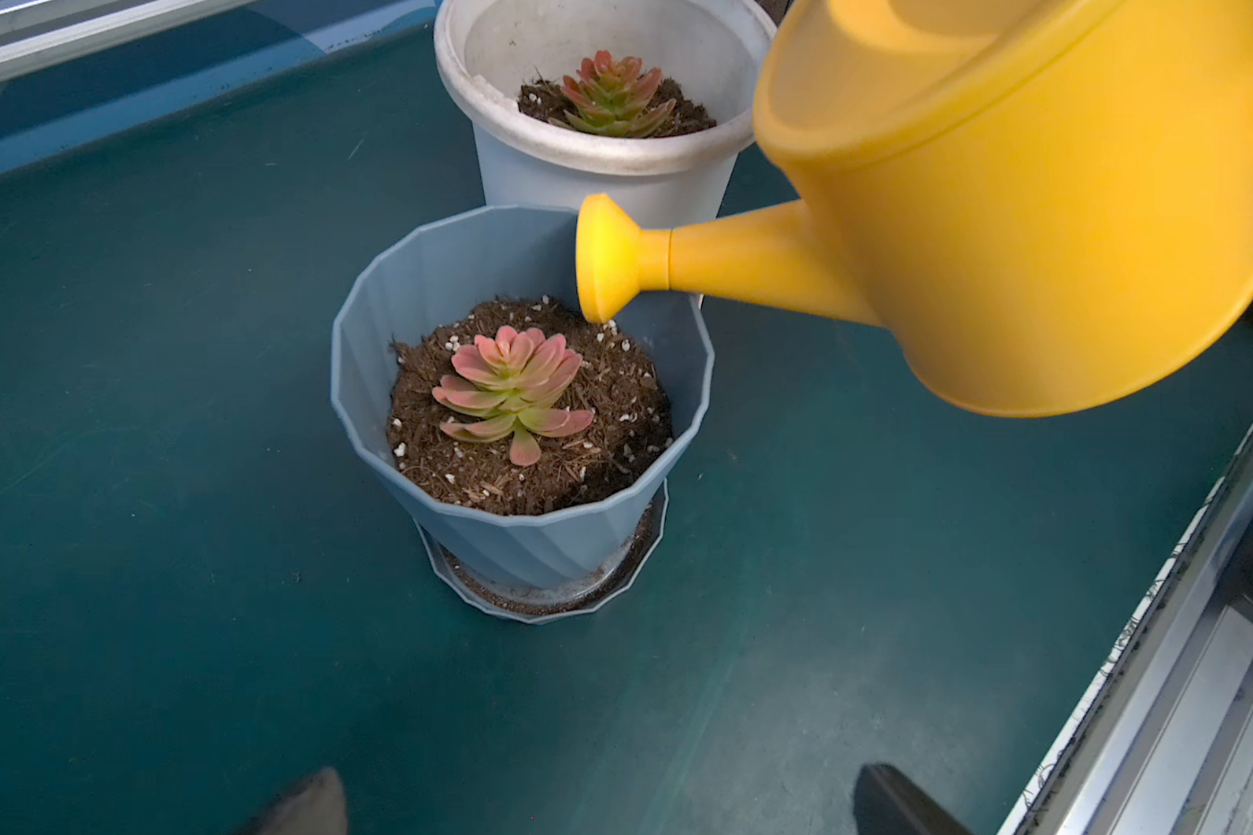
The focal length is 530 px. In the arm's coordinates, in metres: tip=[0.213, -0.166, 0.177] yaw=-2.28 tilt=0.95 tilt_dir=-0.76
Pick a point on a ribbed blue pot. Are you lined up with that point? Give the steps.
Ribbed blue pot: pixel (534, 544)
Where the gripper would land if it went straight down: (576, 767)
Error right in the picture ≈ -0.019 m
Error up in the picture ≈ 0.063 m
Picture right, in the arm's axes = (cos(yaw), sin(yaw)) = (cos(-2.28), sin(-2.28)) = (-0.651, -0.759)
Picture up, in the arm's axes = (-sin(yaw), cos(yaw)) = (0.759, -0.651)
Move = error right · picture right + error up · picture up = -0.019 · (-0.651, -0.759) + 0.063 · (0.759, -0.651) = (0.060, -0.027) m
Goal = tip + move = (0.213, -0.166) + (0.060, -0.027) = (0.273, -0.193) m
Length of the move = √(0.060² + (-0.027)²) = 0.066 m
Lined up (within 0.02 m)? 0.066 ≥ 0.02, so no
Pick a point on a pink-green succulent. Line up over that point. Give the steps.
Pink-green succulent: pixel (511, 389)
Where the gripper would land if it went straight down: (576, 767)
Error right in the picture ≈ -0.032 m
Error up in the picture ≈ 0.126 m
Picture right, in the arm's axes = (cos(yaw), sin(yaw)) = (cos(-2.28), sin(-2.28)) = (-0.651, -0.759)
Picture up, in the arm's axes = (-sin(yaw), cos(yaw)) = (0.759, -0.651)
Move = error right · picture right + error up · picture up = -0.032 · (-0.651, -0.759) + 0.126 · (0.759, -0.651) = (0.116, -0.058) m
Goal = tip + move = (0.213, -0.166) + (0.116, -0.058) = (0.329, -0.224) m
Length of the move = √(0.116² + (-0.058)²) = 0.130 m
Lined up already (within 0.02 m)? 0.130 ≥ 0.02, so no
